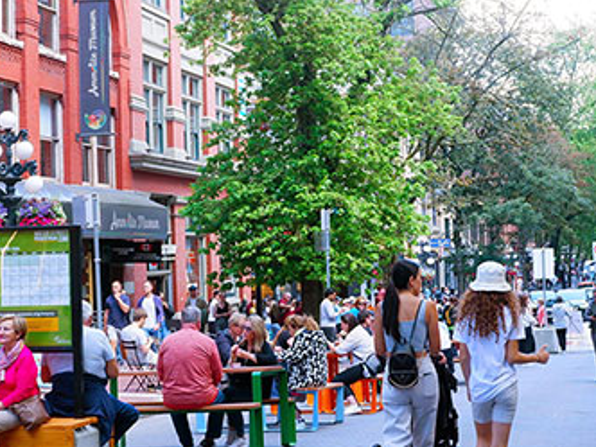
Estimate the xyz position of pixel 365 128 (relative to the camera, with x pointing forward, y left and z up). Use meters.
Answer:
(29.25, -1.48, 2.09)

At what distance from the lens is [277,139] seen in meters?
29.5

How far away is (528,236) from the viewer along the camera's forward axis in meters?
56.9

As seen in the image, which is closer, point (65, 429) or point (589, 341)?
point (65, 429)

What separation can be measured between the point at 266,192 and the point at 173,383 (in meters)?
15.8

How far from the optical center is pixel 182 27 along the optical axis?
96.0 feet

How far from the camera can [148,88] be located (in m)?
38.5

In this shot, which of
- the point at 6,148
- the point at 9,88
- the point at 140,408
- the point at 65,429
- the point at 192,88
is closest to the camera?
the point at 65,429

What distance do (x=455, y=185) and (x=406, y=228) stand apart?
2081cm

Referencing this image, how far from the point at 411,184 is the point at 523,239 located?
27118mm

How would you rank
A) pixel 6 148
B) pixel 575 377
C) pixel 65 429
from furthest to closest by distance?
pixel 575 377 → pixel 6 148 → pixel 65 429

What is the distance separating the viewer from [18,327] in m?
11.1

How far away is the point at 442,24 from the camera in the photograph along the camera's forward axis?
45.4 meters

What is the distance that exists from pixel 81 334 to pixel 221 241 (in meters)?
18.2

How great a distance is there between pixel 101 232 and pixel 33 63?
4.31 meters

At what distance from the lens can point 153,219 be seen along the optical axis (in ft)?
115

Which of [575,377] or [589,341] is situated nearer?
[575,377]

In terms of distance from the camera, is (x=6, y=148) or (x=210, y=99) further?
(x=210, y=99)

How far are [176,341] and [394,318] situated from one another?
4435 millimetres

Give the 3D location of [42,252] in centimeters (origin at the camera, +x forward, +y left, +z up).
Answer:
(1217, 235, -26)

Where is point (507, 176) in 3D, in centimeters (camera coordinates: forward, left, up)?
(5486, -861, 192)

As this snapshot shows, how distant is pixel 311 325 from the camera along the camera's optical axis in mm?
16555

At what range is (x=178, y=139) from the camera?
1585 inches
